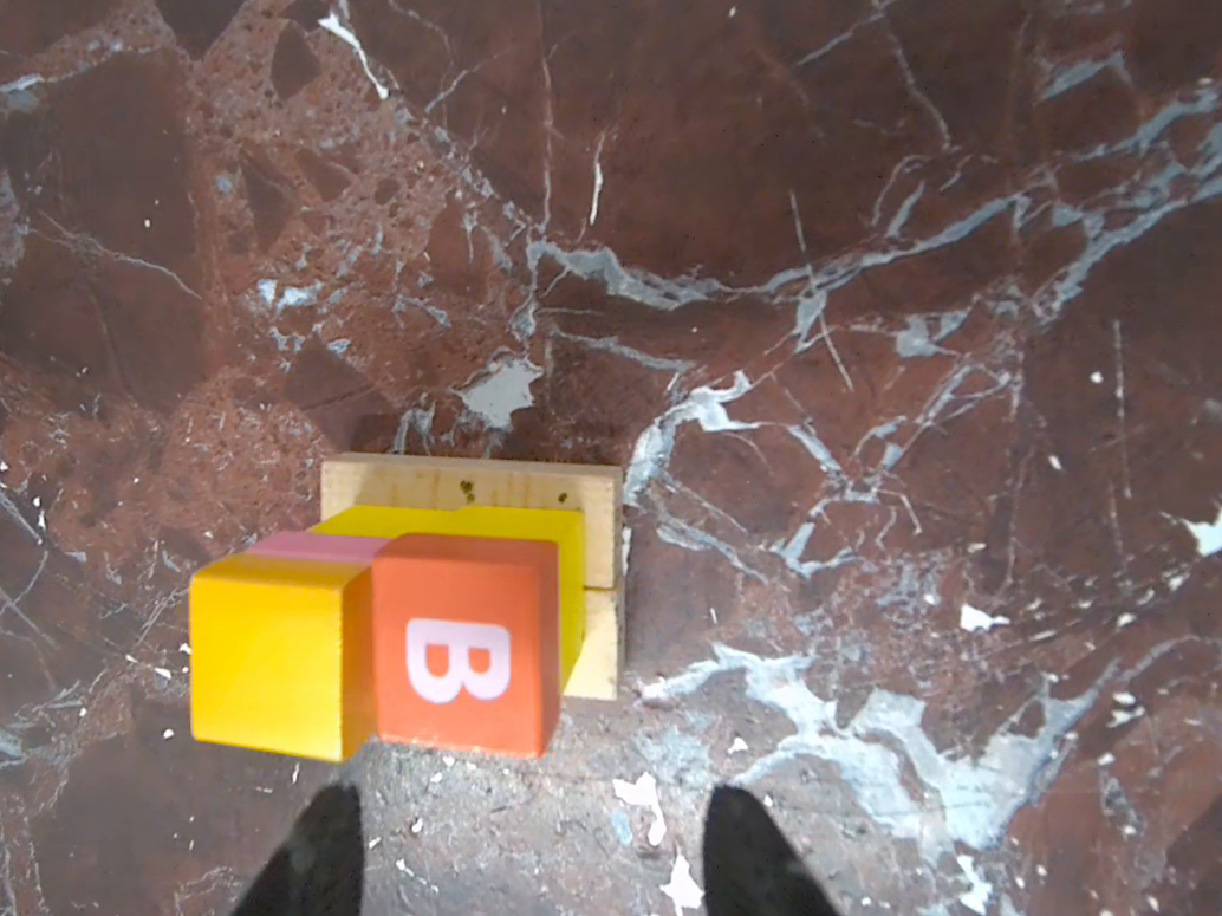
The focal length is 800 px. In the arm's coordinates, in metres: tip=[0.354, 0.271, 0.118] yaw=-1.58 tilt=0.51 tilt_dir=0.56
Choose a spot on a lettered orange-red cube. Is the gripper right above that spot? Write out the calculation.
Lettered orange-red cube: at (461, 591)
Spot straight below the gripper: (643, 567)
Gap right in the picture ≈ -0.019 m
Gap up in the picture ≈ 0.016 m (as if seen from straight overhead; perspective puts the point's pixel below the landing spot)
Picture right, in the arm's axes = (cos(yaw), sin(yaw)) = (cos(-1.58), sin(-1.58)) = (-0.009, -1.000)
Picture up, in the arm's axes = (-sin(yaw), cos(yaw)) = (1.000, -0.009)
Move = gap right × picture right + gap up × picture up = -0.019 × (-0.009, -1.000) + 0.016 × (1.000, -0.009) = (0.016, 0.019) m
Target = tip + move = (0.354, 0.271) + (0.016, 0.019) = (0.370, 0.290) m
Length of the move = √(0.016² + 0.019²) = 0.025 m
Lined up (within 0.02 m)? 0.025 ≥ 0.02, so no
